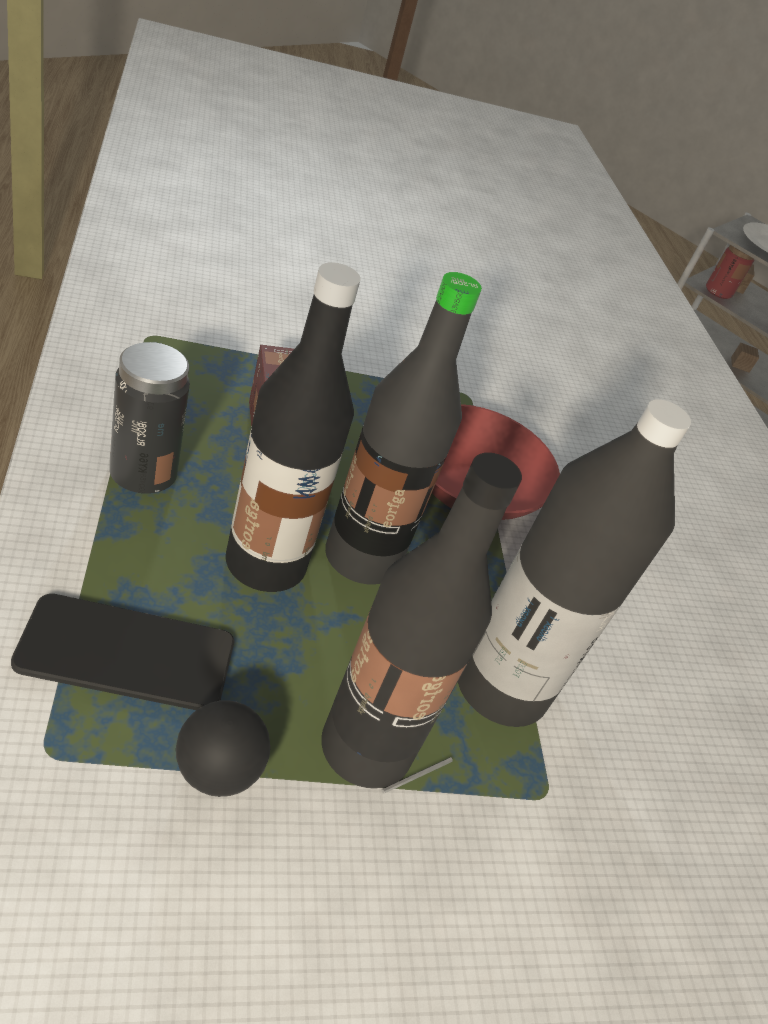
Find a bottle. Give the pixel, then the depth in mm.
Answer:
[419,635], 551 mm

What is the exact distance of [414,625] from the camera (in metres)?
0.550

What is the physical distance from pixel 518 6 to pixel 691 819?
4247 mm

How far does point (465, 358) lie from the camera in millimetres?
1149

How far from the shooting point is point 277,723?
69.6 centimetres

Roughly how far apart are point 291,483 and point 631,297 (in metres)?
0.908

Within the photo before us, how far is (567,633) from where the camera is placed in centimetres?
66.4

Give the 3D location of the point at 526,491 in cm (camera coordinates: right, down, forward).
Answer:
(15.5, -2.2, 96.0)

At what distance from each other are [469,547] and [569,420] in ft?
2.062

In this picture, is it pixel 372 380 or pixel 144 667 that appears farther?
pixel 372 380

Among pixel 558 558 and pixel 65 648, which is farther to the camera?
pixel 65 648

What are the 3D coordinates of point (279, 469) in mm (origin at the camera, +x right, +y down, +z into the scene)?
(-82, -33, 689)

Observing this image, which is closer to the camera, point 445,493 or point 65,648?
point 65,648

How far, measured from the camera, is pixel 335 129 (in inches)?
62.01

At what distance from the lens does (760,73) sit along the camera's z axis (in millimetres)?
3521

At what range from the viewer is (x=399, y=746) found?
63.7 cm

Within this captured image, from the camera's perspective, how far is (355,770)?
664 millimetres

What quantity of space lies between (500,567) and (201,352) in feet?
1.385
